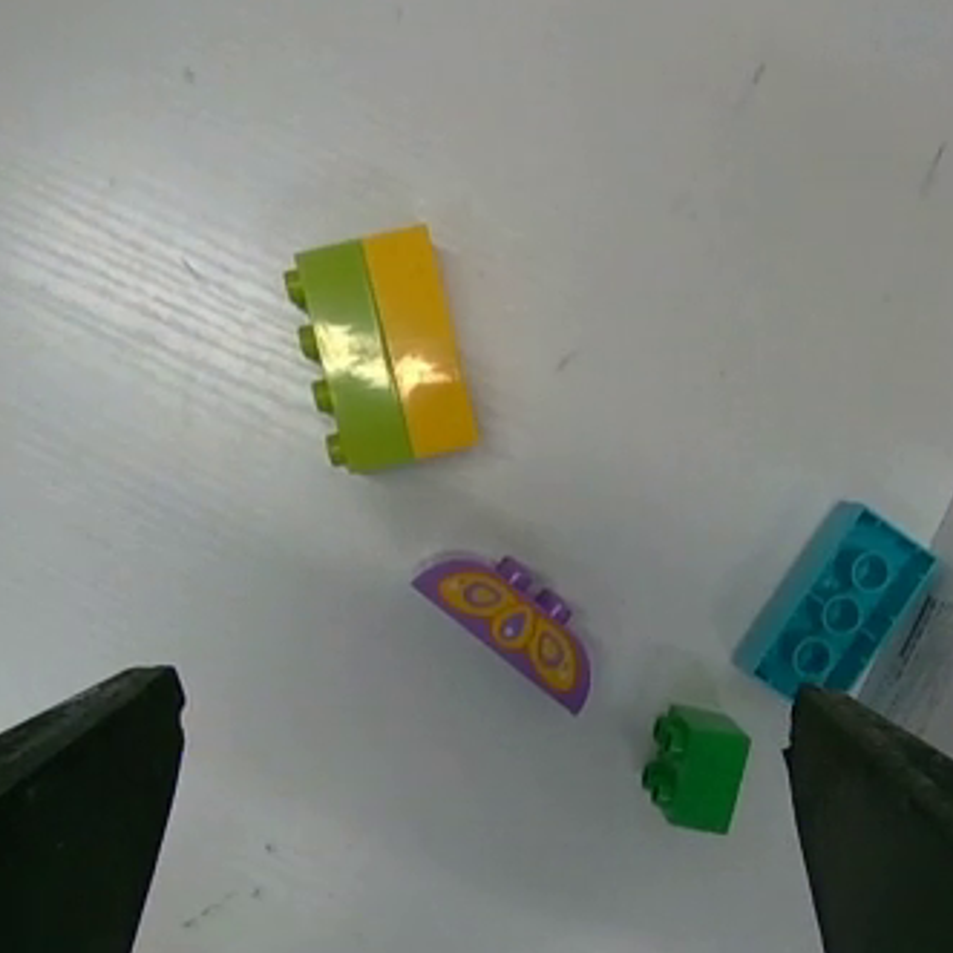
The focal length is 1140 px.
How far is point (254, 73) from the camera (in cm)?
33.8
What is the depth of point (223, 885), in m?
0.368
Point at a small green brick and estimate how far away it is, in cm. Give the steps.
Location: (692, 775)
Edge pixels: (679, 826), (708, 711)
Size in pixels = √((708 - 679)² + (826 - 711)²) = 119 px
Real size ≈ 3.6 cm
Distance = focal length · real size / size in pixels = 1140 · 3.6 / 119 = 34.5 cm
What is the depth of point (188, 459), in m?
0.350
